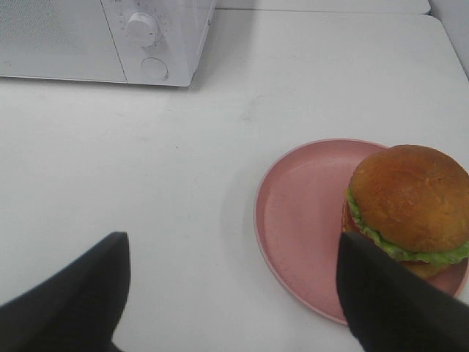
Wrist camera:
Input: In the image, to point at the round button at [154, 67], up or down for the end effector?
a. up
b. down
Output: a
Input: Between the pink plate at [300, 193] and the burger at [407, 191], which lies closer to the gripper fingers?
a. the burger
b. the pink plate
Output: a
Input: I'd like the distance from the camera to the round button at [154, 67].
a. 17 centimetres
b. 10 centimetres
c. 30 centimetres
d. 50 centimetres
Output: d
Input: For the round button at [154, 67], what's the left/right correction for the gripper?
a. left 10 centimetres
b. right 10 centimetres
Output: a
